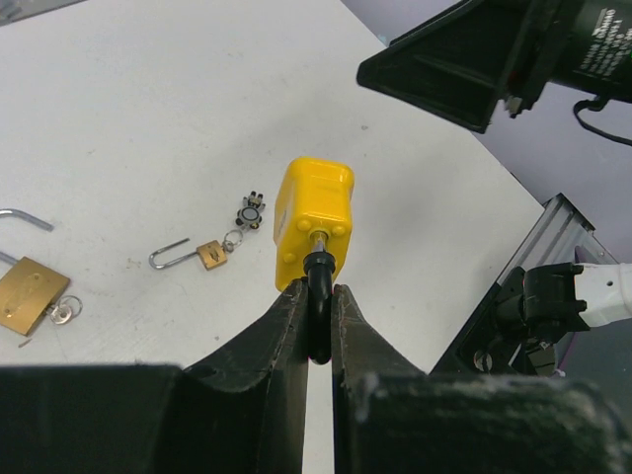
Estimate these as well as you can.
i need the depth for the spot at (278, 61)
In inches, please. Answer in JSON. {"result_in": 27.0}
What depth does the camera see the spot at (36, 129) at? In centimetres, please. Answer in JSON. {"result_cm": 51.9}
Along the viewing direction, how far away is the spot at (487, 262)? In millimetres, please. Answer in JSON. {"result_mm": 660}
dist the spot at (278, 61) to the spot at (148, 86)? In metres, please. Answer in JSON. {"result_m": 0.207}
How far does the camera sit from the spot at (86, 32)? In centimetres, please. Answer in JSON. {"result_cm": 59.3}
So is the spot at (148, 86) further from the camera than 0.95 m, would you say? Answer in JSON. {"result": false}
